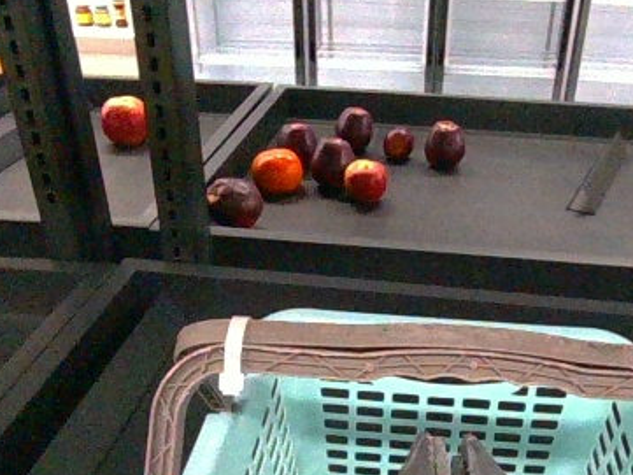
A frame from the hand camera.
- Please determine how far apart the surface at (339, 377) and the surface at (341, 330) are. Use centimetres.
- 2 centimetres
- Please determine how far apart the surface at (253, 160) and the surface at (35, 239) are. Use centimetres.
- 46 centimetres
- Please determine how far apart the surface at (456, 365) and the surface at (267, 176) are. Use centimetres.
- 94 centimetres
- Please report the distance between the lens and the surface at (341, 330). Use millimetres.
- 306 millimetres
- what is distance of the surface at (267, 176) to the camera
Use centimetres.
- 121 centimetres
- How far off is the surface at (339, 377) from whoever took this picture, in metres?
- 0.30 metres
